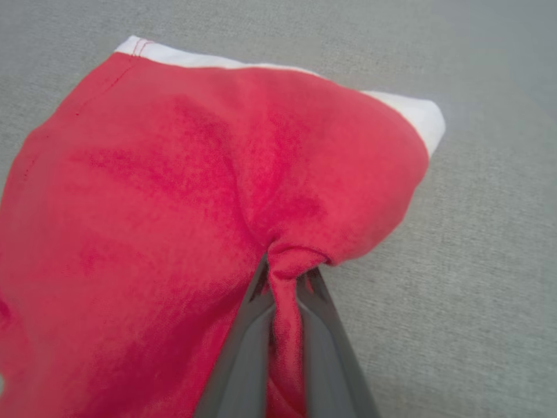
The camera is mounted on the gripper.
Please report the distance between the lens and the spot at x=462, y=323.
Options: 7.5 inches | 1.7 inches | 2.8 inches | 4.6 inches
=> 4.6 inches
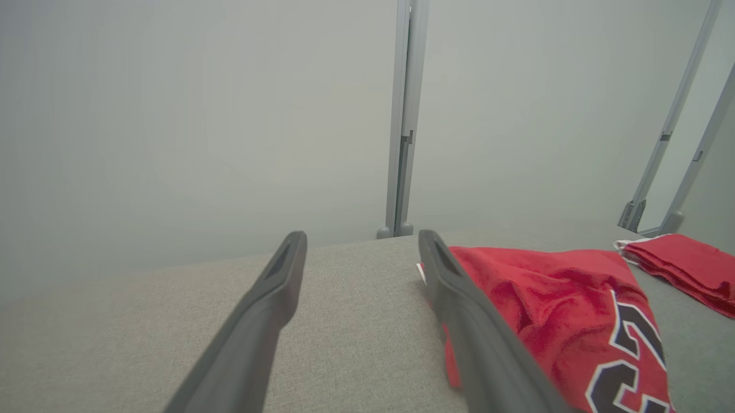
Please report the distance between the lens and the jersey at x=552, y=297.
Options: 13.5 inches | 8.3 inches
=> 8.3 inches
